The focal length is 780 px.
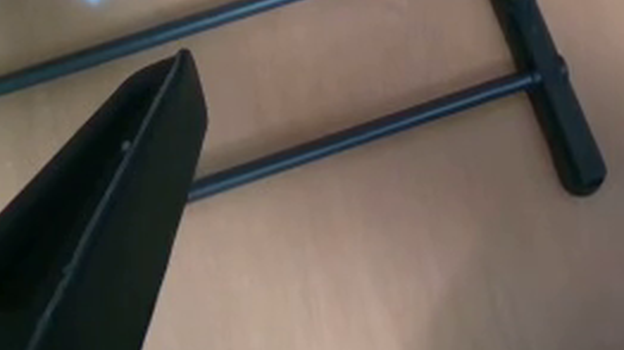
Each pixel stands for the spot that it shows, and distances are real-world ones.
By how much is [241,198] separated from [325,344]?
160 millimetres

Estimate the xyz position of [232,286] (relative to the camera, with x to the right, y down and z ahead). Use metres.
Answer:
(-0.071, 0.103, 0.765)

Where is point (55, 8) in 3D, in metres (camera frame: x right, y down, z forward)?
(-0.263, -0.177, 0.853)

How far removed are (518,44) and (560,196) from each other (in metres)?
0.157

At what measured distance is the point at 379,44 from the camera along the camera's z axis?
79.1 centimetres

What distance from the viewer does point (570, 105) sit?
2.363ft

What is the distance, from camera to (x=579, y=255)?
2.352 feet

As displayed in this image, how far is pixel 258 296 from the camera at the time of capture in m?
0.759

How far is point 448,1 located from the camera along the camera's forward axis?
2.586ft

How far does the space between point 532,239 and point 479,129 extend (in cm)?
11.8

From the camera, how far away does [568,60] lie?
75.5 cm

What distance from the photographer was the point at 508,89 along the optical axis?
2.439 ft

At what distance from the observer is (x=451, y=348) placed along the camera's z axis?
2.366 ft

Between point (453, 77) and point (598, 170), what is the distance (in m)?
0.171

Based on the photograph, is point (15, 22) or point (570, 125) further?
point (15, 22)

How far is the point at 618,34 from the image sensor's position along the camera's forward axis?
75.3cm

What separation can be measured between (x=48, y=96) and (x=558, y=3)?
1.730 feet

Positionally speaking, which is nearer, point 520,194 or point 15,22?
point 520,194

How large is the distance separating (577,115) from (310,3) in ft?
0.975

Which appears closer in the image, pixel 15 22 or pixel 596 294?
pixel 596 294

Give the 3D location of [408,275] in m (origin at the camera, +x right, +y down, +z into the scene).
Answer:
(0.093, 0.092, 0.739)
